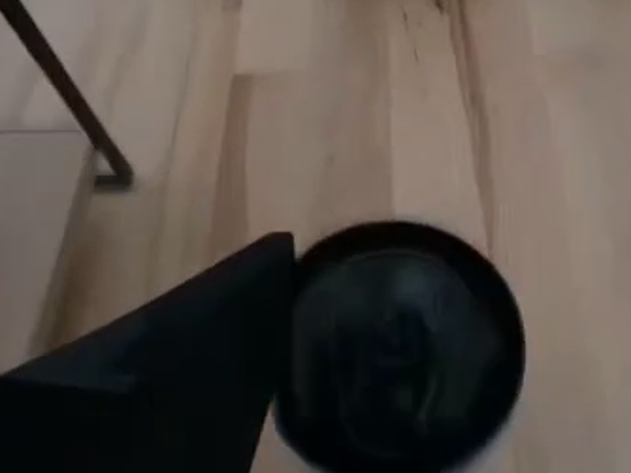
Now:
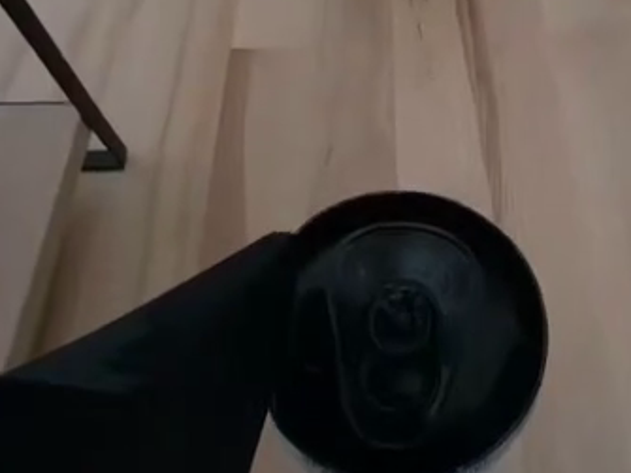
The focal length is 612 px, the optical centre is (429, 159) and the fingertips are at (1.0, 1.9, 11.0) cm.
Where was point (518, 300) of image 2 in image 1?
[500, 322]
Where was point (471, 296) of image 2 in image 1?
[458, 315]
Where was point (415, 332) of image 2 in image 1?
[405, 349]
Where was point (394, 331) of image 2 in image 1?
[387, 347]
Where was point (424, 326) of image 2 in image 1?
[414, 344]
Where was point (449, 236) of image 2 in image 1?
[438, 262]
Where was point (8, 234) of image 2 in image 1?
[23, 255]
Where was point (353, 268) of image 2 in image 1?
[349, 290]
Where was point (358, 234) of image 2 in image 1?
[354, 261]
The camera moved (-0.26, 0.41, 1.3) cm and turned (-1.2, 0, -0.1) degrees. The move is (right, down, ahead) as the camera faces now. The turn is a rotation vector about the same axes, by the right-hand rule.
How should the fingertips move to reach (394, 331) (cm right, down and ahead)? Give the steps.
Same point in image 1: (387, 347)
Lens distortion: small
Without the rotation = (387, 347) rotated by (1.2, 0, 0.1) degrees = (387, 333)
Shift in x = 387 - 394 = -7 px, too small to triangulate
Depth ~ 11.1 cm
Right of the camera = (x - centre x) * depth / focal length = (394 - 429) * 11.1 / 612 = -0.6 cm
Down from the camera = (y - centre y) * depth / focal length = (331 - 159) * 11.1 / 612 = 3.1 cm
From the fingertips = (right, down, depth) - fingertips = (-0.6, 3.1, 11.1) - (1.0, 1.9, 11.0) = (-1.6, 1.2, 0.1) cm
Would closing now pinch that exact spot? maybe
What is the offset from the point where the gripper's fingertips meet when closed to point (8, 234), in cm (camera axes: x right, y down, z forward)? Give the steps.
Same point in image 1: (23, 255)
Lens distortion: small
Without the rotation = (23, 255) rotated by (1.2, 0, 0.1) degrees = (24, 241)
Shift in x = 24 - 8 = 16 px
Pixels from centre = 24 - 429 = -405 px
Depth = (focal length * move right - pixels from centre * move ahead) / shift = (612 * (-0.26) - (-405) * 1.3) / 16 = (-159.12 - (-526.5)) / 16 = 367.38 / 16 = 23.0 cm
Right of the camera ~ -16.0 cm
Down from the camera ~ 2.9 cm
From the fingertips = (right, down, depth) - fingertips = (-16.0, 2.9, 23.0) - (1.0, 1.9, 11.0) = (-17.0, 1.0, 12.0) cm
Would closing now pinch that exact spot? no
